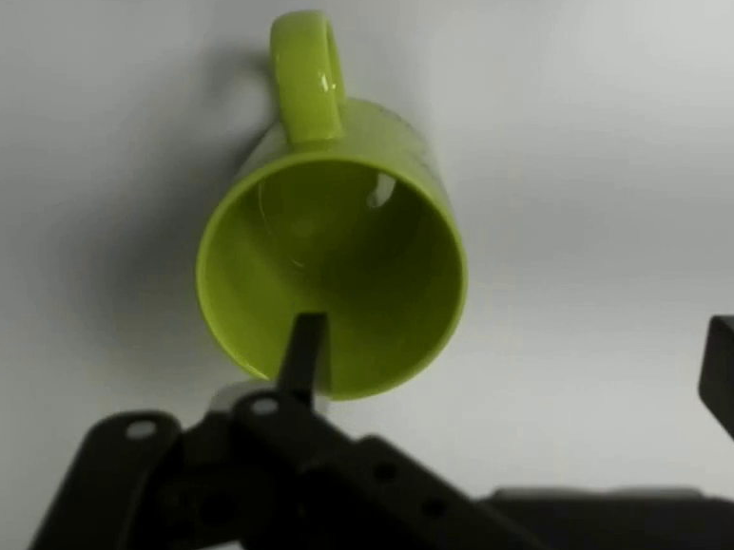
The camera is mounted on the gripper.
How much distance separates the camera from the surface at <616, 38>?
The distance from the camera to the surface at <616, 38> is 27.3 cm.
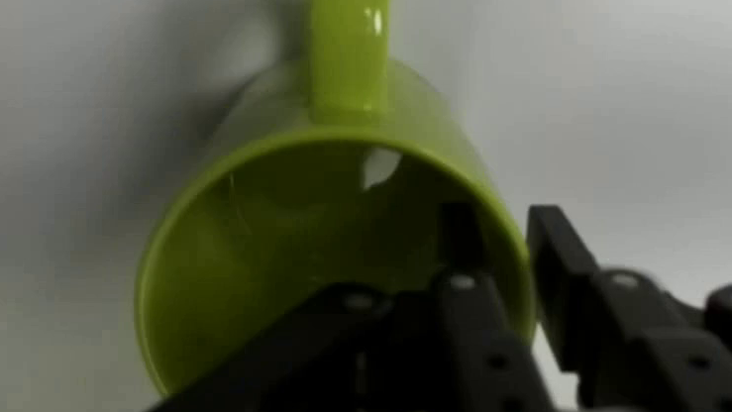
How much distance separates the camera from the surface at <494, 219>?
The distance from the camera to the surface at <494, 219> is 15.1 cm.
